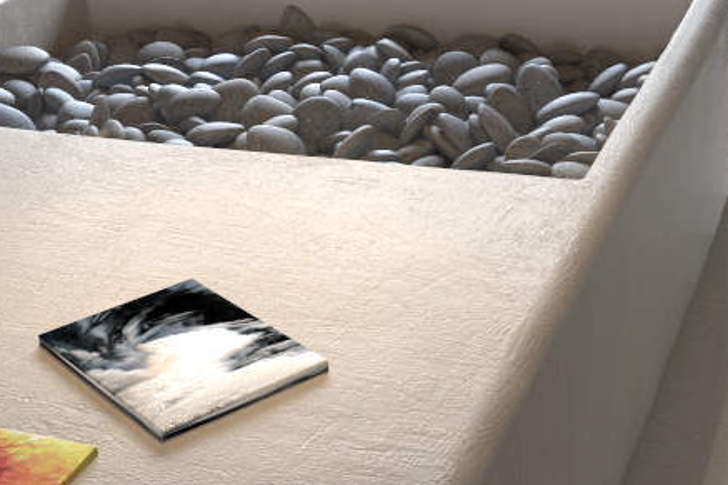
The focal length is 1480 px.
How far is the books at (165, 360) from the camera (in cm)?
204.1
